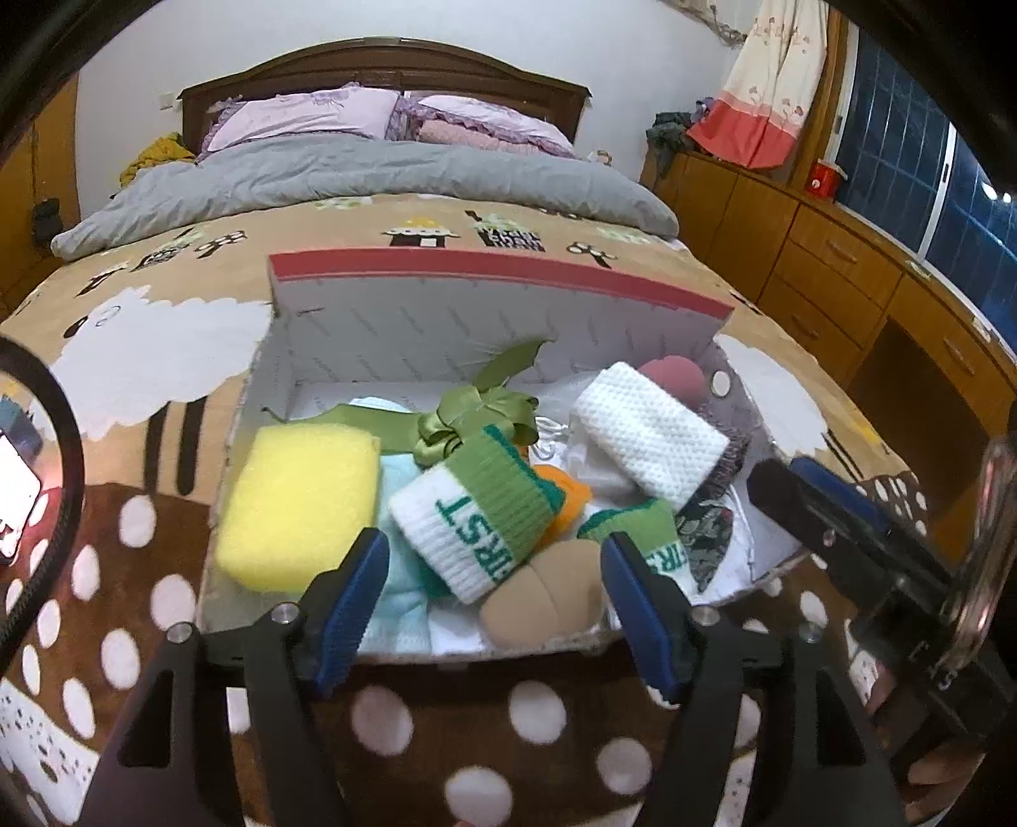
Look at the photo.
For someone opposite the camera, to bring the green-and-white sock at (475, 515) closer to the yellow sponge, should I say move it to your right or left? Answer: Right
Moving the yellow sponge the least distance sideways to touch a side border, which border, right or left, would it touch? Answer: Left
